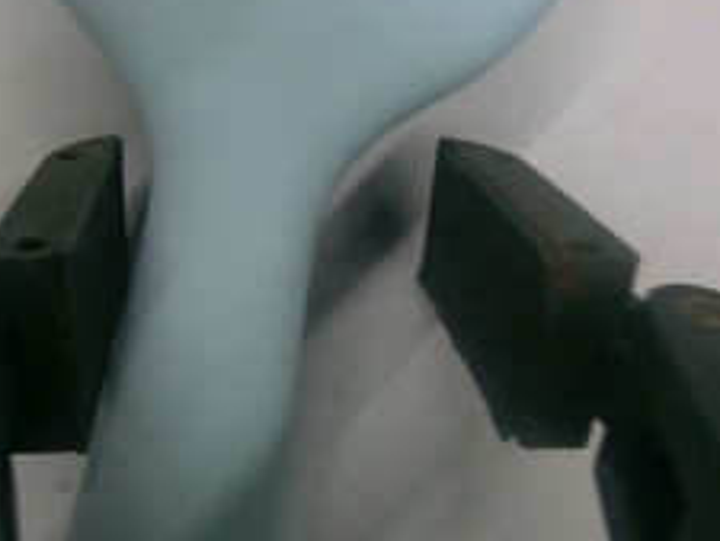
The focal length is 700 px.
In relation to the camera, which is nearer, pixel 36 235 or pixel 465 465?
pixel 36 235

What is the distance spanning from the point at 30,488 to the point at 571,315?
0.259ft

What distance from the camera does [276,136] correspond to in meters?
0.076

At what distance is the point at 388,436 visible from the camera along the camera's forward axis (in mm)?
109

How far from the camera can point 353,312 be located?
0.358ft

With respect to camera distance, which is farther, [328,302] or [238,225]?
[328,302]

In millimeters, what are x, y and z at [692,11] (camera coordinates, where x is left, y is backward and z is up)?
(-54, -121, 43)

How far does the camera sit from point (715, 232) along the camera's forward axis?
120mm

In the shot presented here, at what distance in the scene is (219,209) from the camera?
0.249 feet

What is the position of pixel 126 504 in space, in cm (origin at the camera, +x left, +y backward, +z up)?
(2.5, -7.1, -2.5)

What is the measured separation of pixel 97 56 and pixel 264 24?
4.4 cm

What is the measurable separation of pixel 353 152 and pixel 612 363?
0.108 ft

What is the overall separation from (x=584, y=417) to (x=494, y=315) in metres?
0.014

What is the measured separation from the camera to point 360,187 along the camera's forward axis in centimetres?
11.0

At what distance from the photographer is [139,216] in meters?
0.096

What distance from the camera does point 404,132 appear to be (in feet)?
0.369
